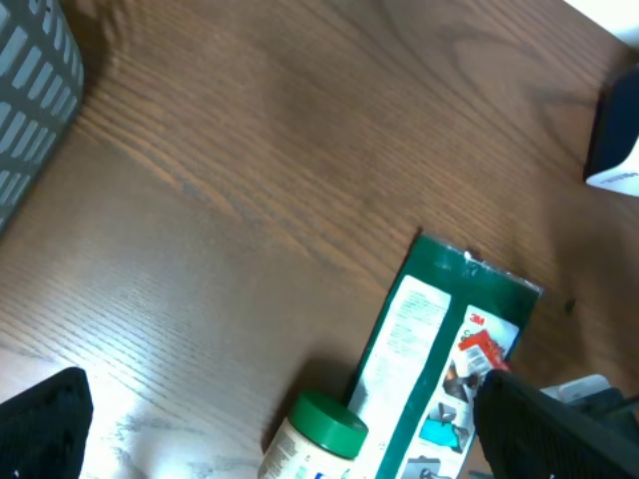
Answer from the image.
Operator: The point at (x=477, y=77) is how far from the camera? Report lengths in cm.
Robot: 43.7
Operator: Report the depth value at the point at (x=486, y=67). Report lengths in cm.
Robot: 44.0
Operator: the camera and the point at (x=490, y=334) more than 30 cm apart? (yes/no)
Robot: yes
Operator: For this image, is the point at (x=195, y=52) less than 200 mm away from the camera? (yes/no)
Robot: no
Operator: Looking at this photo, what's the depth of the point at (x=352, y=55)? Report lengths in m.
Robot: 0.407
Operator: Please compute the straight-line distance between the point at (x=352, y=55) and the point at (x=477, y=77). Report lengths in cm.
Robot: 12.8
